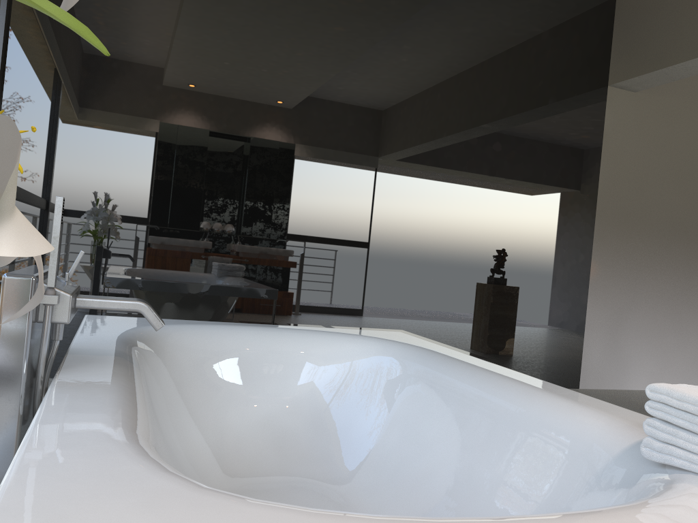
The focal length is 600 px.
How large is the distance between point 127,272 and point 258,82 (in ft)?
4.48

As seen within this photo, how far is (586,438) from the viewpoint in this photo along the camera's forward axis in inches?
54.2

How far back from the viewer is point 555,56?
174 inches

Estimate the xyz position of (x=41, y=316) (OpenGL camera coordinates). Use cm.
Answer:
(-65, -13, -128)

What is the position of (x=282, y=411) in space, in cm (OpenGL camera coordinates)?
(-25, -59, -229)

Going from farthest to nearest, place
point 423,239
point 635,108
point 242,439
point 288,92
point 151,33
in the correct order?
point 635,108
point 423,239
point 288,92
point 151,33
point 242,439

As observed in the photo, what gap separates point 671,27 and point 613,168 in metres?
1.04

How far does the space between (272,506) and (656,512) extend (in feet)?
1.72

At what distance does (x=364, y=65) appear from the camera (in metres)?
3.90

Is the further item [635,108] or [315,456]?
[635,108]

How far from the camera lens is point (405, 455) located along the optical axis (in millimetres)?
1957

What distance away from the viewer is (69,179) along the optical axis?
10.9ft

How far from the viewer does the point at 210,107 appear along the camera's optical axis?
3.57 metres

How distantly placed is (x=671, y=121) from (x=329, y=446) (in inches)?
162

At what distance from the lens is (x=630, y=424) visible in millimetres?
1346

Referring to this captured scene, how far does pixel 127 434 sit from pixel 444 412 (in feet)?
3.85

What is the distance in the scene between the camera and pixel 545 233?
4.43m

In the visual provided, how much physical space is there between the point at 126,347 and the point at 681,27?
13.3 ft

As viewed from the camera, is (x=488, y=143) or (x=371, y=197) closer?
(x=371, y=197)

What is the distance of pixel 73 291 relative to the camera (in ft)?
4.46

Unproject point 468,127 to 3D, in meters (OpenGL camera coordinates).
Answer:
(0.83, 0.89, -4.18)

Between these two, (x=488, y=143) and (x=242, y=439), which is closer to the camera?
(x=242, y=439)

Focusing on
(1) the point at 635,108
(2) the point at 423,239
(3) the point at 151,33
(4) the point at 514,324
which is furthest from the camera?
(1) the point at 635,108
